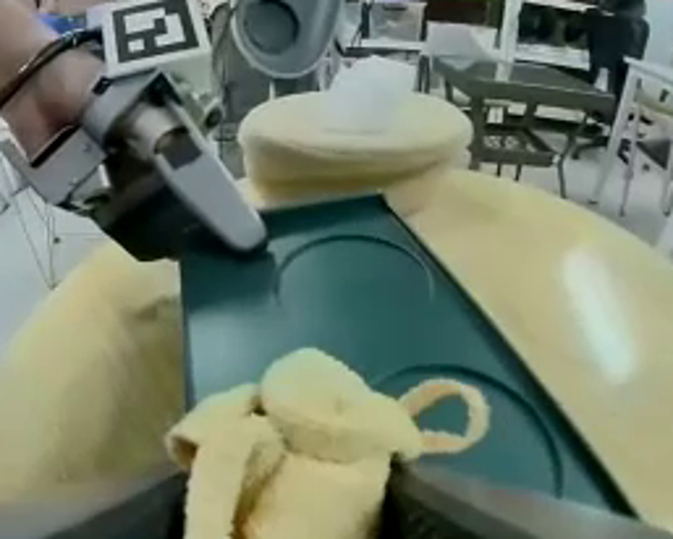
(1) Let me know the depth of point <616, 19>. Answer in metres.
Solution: 1.982m.
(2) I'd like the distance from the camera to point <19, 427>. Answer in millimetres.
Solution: Roughly 196mm from the viewpoint.
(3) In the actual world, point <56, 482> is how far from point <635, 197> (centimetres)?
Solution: Roughly 289.6cm.
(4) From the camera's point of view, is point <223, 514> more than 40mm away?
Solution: Yes.
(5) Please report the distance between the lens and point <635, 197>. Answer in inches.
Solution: Looks like 85.1in.
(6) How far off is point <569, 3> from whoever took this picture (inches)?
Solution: Depth: 97.5in.
